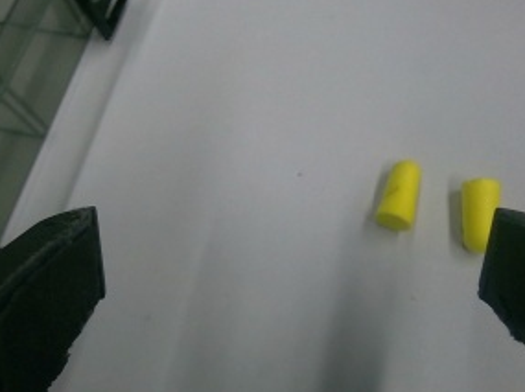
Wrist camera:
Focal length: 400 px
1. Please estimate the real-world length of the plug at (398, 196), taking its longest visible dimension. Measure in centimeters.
approximately 2.6 cm
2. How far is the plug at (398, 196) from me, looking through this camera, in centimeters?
approximately 13.7 cm
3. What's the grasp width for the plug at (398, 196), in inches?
approximately 0.5 in
